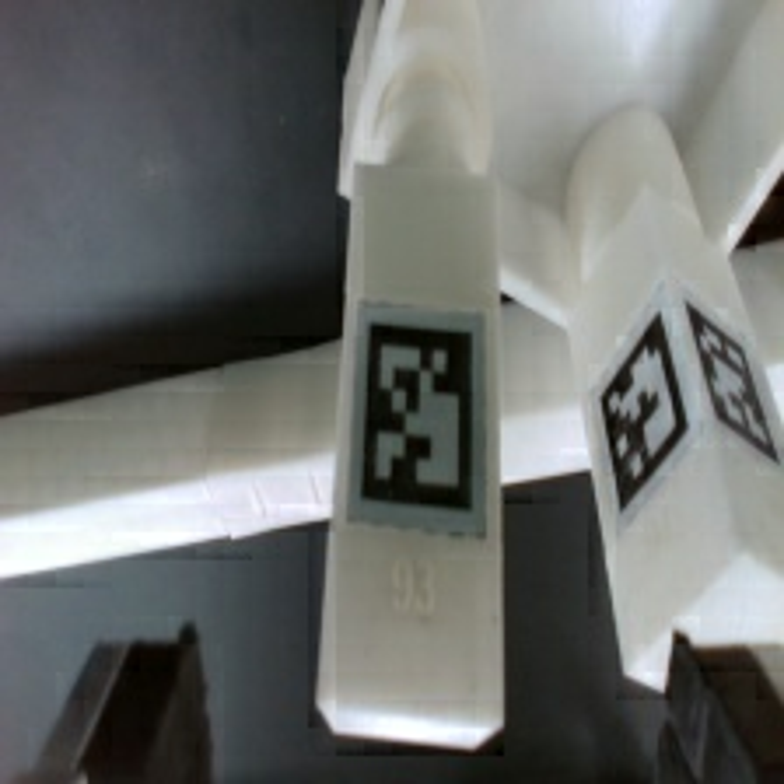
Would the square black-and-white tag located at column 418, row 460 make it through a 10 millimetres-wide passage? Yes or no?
No.
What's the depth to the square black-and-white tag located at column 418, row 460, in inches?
4.0
